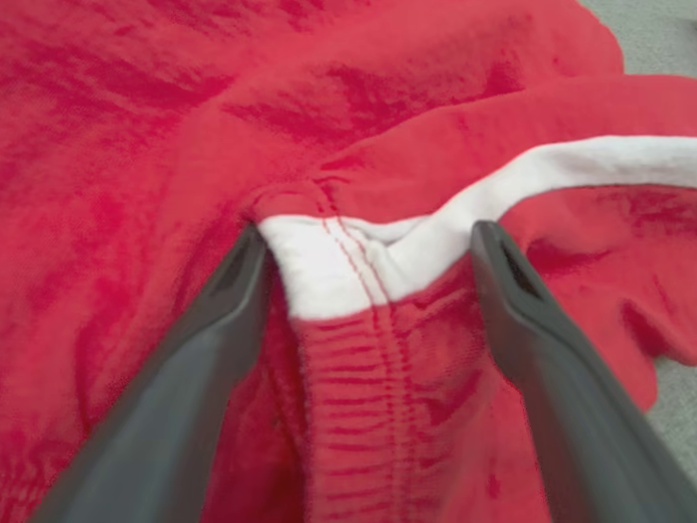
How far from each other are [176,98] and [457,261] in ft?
0.261

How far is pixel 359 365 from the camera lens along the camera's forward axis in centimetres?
8.8

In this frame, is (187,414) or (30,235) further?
(30,235)

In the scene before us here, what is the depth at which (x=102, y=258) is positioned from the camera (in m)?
0.108

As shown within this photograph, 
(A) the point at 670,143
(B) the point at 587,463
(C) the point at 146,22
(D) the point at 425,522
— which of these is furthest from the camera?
(A) the point at 670,143

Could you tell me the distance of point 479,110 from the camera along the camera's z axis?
12.2 cm

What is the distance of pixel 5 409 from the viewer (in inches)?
3.66

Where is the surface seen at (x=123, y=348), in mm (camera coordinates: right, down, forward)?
(-45, 17, 100)

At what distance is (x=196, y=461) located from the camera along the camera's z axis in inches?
2.79

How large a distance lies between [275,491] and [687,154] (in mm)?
139

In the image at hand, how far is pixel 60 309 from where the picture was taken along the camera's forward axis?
0.102m

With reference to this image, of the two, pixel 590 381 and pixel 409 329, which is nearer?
pixel 590 381

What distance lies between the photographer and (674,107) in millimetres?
140

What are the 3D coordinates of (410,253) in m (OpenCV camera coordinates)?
(0.013, -0.002, 0.096)

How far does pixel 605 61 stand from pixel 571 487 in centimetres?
14.2

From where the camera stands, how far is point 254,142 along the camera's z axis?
0.118 meters

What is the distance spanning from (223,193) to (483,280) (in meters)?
0.061

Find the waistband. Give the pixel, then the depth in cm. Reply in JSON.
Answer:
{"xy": [361, 384], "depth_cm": 8.8}
